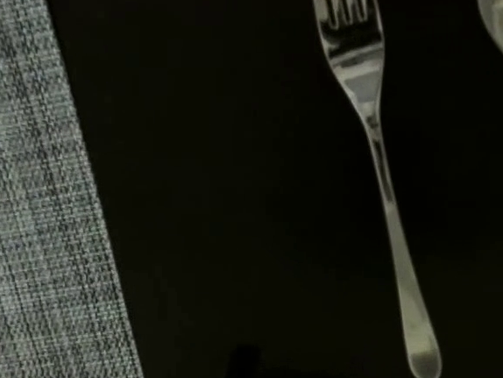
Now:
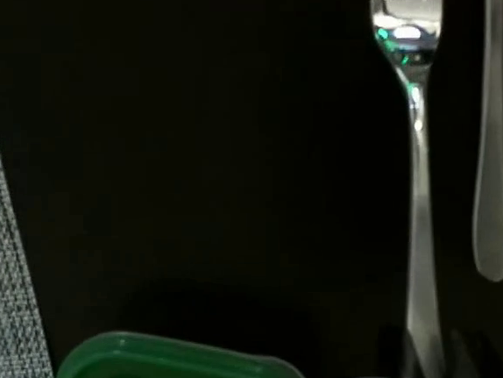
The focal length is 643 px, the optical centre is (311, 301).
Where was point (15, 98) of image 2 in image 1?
[132, 233]
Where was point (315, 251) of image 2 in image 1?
[387, 345]
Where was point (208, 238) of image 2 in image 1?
[294, 339]
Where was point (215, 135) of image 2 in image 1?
[299, 255]
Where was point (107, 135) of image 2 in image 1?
[208, 259]
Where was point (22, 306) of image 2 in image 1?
out of view
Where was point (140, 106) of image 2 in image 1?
[236, 234]
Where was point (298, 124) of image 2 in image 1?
[369, 242]
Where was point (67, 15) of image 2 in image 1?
[175, 166]
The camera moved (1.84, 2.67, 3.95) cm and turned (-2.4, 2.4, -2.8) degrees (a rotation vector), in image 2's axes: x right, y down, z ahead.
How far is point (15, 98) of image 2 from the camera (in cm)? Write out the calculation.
In image 1: (132, 233)
Lens distortion: small
Without the rotation = (132, 233) rotated by (2.4, -2.4, 2.8) degrees = (106, 195)
Parallax in y = 195 - 98 = 97 px
Pixels from centre = 195 - 301 = -106 px
Depth = (focal length · move down - pixels from centre · move ahead) / parallax = (643 · 2.67 - (-106) · 3.95) / 97 = (1716.81 - (-418.7)) / 97 = 2135.51 / 97 = 22.0 cm
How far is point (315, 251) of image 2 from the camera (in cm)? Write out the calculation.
In image 1: (387, 345)
Lens distortion: small
Without the rotation = (387, 345) rotated by (2.4, -2.4, 2.8) degrees = (358, 321)
Parallax in y = 321 - 251 = 70 px
Pixels from centre = 321 - 301 = 20 px
Depth = (focal length · move down - pixels from centre · move ahead) / parallax = (643 · 2.67 - 20 · 3.95) / 70 = (1716.81 - 79) / 70 = 1637.81 / 70 = 23.4 cm
